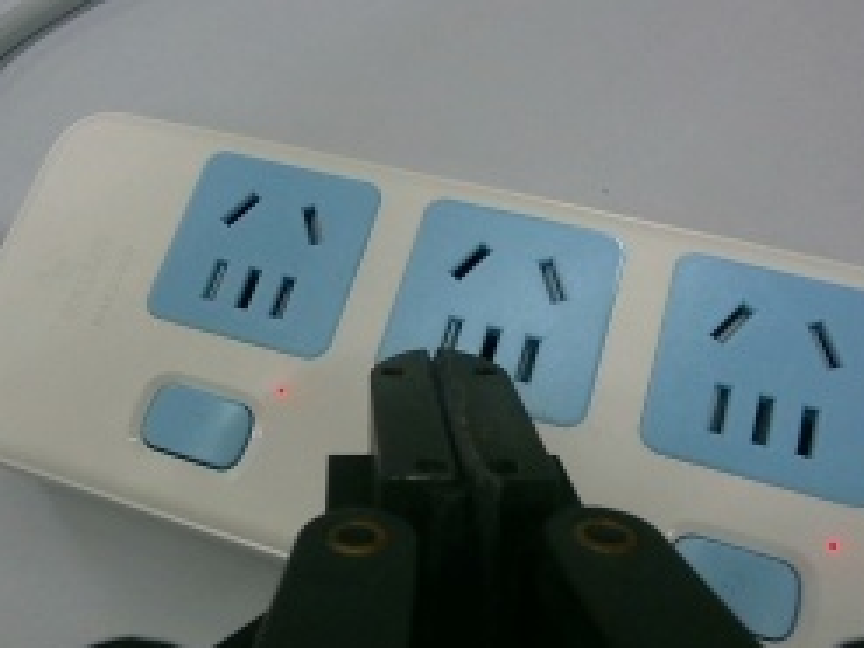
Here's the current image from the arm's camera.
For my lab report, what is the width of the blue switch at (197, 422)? 1.1 cm
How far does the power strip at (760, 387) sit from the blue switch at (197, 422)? 8.8 cm
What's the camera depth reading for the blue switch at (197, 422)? 12.4 cm
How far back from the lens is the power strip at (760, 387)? 11.5 cm
